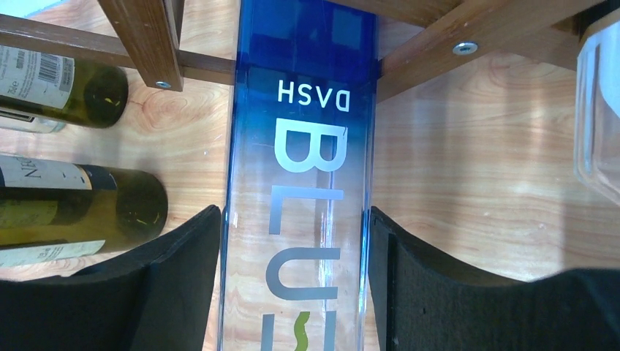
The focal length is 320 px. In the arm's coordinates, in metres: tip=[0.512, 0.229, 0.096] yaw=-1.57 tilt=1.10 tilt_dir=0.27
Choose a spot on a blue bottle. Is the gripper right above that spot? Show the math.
Blue bottle: pixel (299, 109)
Spot straight below the gripper: (294, 214)
Offset right in the image: about 0.017 m
Offset up in the image: about 0.041 m
Image right, in the arm's axes = (cos(yaw), sin(yaw)) = (cos(-1.57), sin(-1.57)) = (0.001, -1.000)
Image up, in the arm's axes = (-sin(yaw), cos(yaw)) = (1.000, 0.001)
Move = offset right * image right + offset up * image up = 0.017 * (0.001, -1.000) + 0.041 * (1.000, 0.001) = (0.041, -0.017) m
Goal = tip + move = (0.512, 0.229) + (0.041, -0.017) = (0.553, 0.212) m
Distance to move = sqrt(0.041^2 + (-0.017)^2) = 0.044 m
Lined up (within 0.02 m)? 0.044 >= 0.02, so no
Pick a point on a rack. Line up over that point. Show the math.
Rack: pixel (147, 44)
Spot straight below the gripper: (294, 214)
Offset right in the image: about -0.037 m
Offset up in the image: about 0.067 m
Image right, in the arm's axes = (cos(yaw), sin(yaw)) = (cos(-1.57), sin(-1.57)) = (0.001, -1.000)
Image up, in the arm's axes = (-sin(yaw), cos(yaw)) = (1.000, 0.001)
Move = offset right * image right + offset up * image up = -0.037 * (0.001, -1.000) + 0.067 * (1.000, 0.001) = (0.067, 0.037) m
Goal = tip + move = (0.512, 0.229) + (0.067, 0.037) = (0.579, 0.266) m
Distance to move = sqrt(0.067^2 + 0.037^2) = 0.077 m
Lined up before the move (within 0.02 m)? 0.077 >= 0.02, so no
